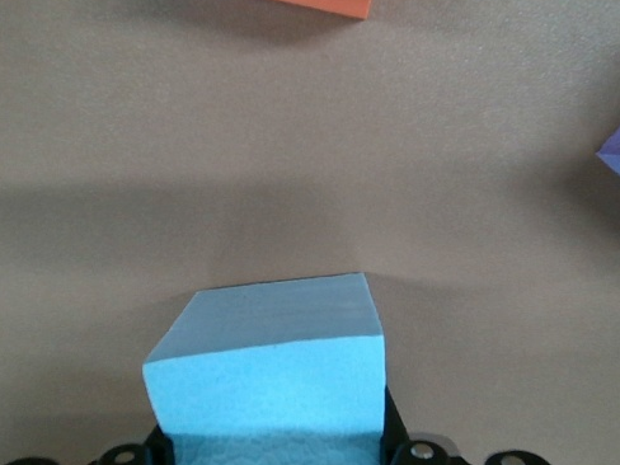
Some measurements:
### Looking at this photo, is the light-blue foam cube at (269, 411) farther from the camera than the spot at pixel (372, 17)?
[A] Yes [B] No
B

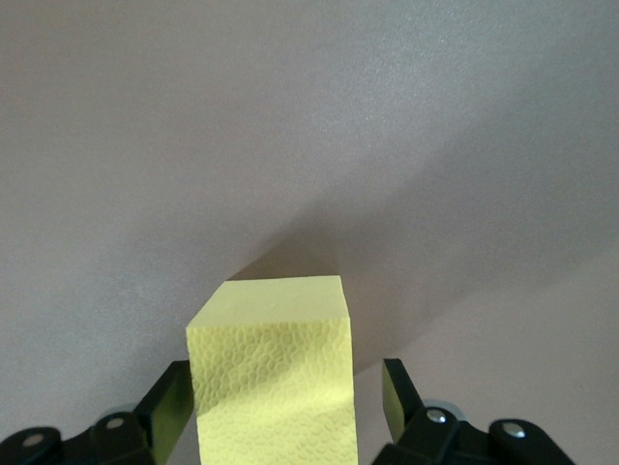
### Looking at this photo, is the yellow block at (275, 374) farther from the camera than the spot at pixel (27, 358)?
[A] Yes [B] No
B

